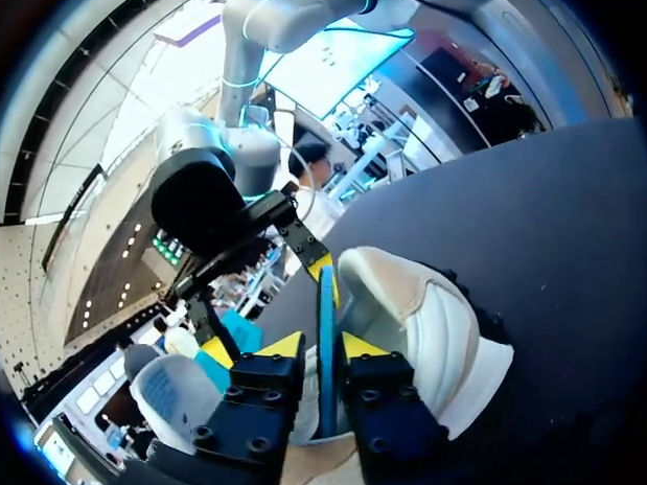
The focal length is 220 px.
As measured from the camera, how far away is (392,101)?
7.827ft

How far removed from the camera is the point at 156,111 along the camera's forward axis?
10.802ft

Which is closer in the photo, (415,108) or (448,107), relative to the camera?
(448,107)

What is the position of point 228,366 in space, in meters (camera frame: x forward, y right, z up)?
(0.134, -0.070, -0.091)

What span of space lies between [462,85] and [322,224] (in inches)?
68.74

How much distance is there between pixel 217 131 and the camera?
0.904ft

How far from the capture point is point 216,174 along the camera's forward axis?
14.1 centimetres

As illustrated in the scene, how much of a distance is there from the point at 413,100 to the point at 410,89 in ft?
0.338

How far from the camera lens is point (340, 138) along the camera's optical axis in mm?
2461

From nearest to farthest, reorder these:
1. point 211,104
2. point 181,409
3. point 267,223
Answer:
point 181,409, point 267,223, point 211,104

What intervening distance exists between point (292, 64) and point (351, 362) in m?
1.578

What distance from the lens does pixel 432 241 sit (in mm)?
271

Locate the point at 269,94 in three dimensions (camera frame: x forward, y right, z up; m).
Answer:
(5.155, -1.535, 4.234)

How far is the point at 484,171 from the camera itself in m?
0.251

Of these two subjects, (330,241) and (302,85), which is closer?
(330,241)

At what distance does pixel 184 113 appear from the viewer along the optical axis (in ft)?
0.762

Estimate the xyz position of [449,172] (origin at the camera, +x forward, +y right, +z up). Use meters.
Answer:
(0.353, 0.238, 0.132)

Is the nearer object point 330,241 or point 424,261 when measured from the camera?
point 424,261

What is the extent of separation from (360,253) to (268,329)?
25.48 inches

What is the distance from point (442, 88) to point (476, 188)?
60.70 inches

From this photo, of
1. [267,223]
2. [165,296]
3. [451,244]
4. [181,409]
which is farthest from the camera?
[165,296]

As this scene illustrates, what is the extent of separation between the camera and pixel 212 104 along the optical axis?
4.192 m

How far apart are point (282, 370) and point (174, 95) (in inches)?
230.46
